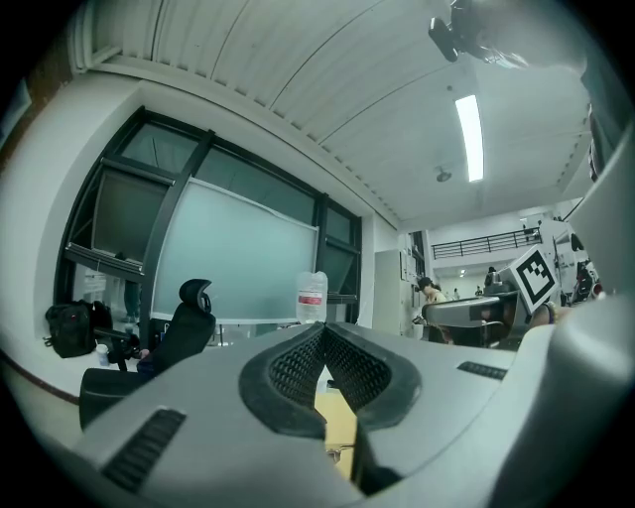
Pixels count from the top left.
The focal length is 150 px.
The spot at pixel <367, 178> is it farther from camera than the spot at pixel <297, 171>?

yes

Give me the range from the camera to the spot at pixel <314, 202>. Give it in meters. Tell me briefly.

The spot at pixel <314, 202> has a depth from the camera of 2.21 metres.

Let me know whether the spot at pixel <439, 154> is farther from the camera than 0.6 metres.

yes

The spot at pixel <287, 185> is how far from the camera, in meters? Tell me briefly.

Relative to the camera, the spot at pixel <287, 185> sits at a depth of 1.91 metres.

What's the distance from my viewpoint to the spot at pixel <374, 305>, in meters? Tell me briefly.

Along the camera's viewing axis, the spot at pixel <374, 305> is 2.14 metres out.

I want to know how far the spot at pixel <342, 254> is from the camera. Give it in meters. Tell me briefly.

From where the picture was taken, the spot at pixel <342, 254> is about 2.39 metres away.

